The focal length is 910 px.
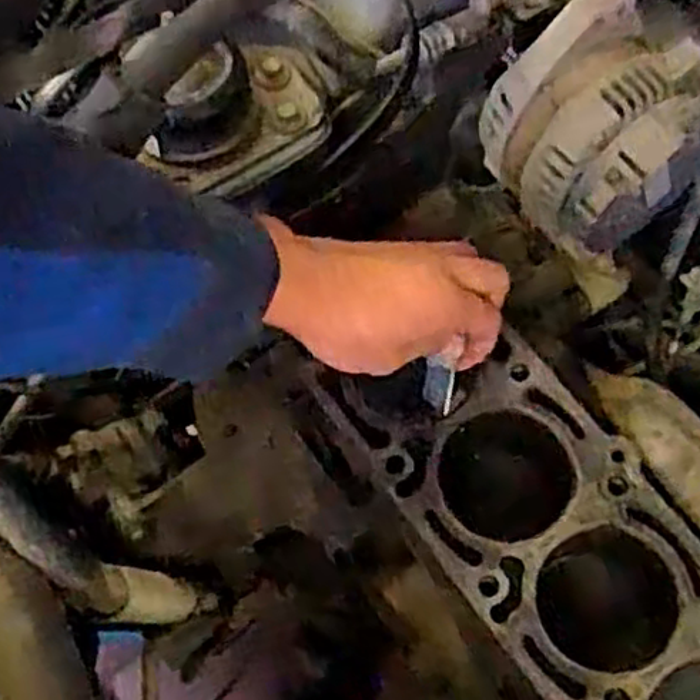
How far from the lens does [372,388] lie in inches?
22.95

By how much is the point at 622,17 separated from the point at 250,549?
0.46 meters

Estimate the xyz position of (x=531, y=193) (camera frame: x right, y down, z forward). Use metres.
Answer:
(0.130, -0.113, 0.652)

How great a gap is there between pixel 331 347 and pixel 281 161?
0.698ft

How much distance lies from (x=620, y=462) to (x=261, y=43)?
40.0 centimetres

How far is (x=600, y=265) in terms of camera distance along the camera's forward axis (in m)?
0.70

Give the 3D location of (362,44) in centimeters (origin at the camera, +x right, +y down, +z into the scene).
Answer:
(1.0, -23.2, 69.5)

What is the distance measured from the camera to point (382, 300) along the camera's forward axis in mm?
502

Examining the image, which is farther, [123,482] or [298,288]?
[123,482]

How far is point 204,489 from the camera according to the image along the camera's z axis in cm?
61.0

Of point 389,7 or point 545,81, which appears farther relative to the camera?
point 389,7

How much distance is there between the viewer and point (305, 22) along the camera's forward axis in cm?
67.7

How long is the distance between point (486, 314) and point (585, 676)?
0.720 ft

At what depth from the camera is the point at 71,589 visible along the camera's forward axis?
0.49 meters

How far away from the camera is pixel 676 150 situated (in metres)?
0.58

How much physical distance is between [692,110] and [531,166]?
0.11 m

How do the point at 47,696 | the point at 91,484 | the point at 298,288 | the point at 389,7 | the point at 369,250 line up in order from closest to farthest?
1. the point at 47,696
2. the point at 298,288
3. the point at 369,250
4. the point at 91,484
5. the point at 389,7

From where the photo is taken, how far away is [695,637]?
509mm

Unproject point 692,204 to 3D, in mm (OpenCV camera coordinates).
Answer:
(264, -112, 695)

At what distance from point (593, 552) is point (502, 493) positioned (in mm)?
82

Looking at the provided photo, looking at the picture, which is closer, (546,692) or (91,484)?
(546,692)

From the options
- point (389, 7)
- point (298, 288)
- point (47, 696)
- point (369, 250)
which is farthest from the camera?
point (389, 7)

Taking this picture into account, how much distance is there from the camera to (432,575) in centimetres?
63.5
